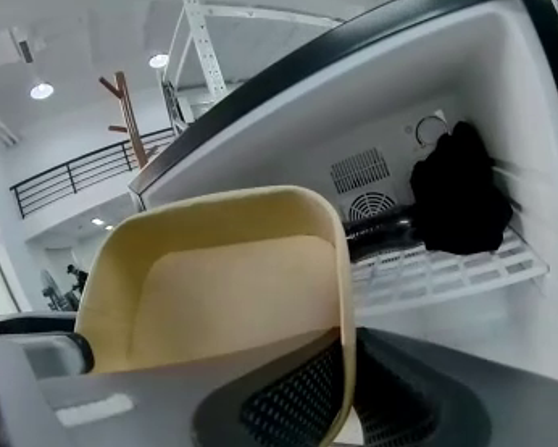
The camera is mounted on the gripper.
1. If I'm looking through this camera, how far away is the yellow bin near (x=223, y=281)? Reply in plain English.
The yellow bin near (x=223, y=281) has a depth from the camera of 159 millimeters.
2. Can you tell how far point (x=241, y=275) is from the camera? Reply in plain English.
Point (x=241, y=275) has a depth from the camera of 155 millimeters.
3. What's the straight distance from point (x=274, y=4) over to point (x=202, y=36)? Reply in plain English.
The straight-line distance between point (x=274, y=4) and point (x=202, y=36) is 1447 millimeters.
4. Range to point (x=139, y=96)? Reply in plain English.
In this image, the depth of point (x=139, y=96) is roughly 5110 millimeters.
5. In this image, is point (x=202, y=36) over 1000 millimeters away from the camera? (Y/N)
N
